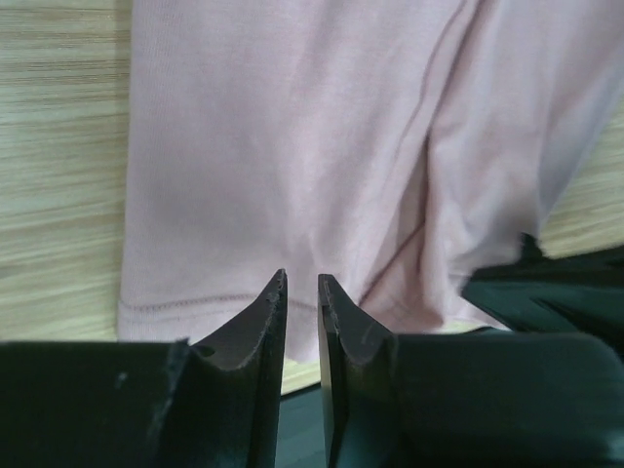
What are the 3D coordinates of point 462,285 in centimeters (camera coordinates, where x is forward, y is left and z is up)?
(20.7, -8.1, -2.7)

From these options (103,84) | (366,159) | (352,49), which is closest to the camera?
(103,84)

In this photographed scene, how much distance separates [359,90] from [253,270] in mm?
84

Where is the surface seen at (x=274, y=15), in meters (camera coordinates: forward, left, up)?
(0.122, 0.012, 0.071)

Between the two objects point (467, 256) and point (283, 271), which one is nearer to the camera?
point (283, 271)

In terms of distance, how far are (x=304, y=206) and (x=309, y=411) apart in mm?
138

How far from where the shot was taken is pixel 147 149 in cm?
12.6

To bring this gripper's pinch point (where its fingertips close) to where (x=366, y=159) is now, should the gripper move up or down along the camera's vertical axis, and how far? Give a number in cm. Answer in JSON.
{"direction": "up", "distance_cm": 5.0}

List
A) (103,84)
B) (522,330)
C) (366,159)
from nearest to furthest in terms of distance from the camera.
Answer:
(103,84) < (366,159) < (522,330)

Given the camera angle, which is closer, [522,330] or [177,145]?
[177,145]

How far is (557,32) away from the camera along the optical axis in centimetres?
17.0

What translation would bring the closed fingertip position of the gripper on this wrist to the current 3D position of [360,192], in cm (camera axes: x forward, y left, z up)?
(1.7, -2.4, 3.7)

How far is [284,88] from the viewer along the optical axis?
5.33 inches

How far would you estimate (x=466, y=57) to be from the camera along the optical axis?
156 millimetres

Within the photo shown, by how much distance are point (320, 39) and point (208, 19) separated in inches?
1.50

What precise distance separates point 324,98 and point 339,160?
26mm

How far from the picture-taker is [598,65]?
0.610 ft

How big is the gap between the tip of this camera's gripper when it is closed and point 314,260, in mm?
25

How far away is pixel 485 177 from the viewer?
0.190 meters

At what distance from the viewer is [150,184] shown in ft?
0.432

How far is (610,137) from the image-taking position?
8.61 inches

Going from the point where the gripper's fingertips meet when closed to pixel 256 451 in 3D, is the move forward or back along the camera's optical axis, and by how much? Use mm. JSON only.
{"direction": "back", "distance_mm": 81}

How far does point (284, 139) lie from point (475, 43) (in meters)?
0.088

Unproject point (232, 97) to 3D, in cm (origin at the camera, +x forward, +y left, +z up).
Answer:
(13.0, 2.7, 4.7)

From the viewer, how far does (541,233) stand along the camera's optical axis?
238 mm
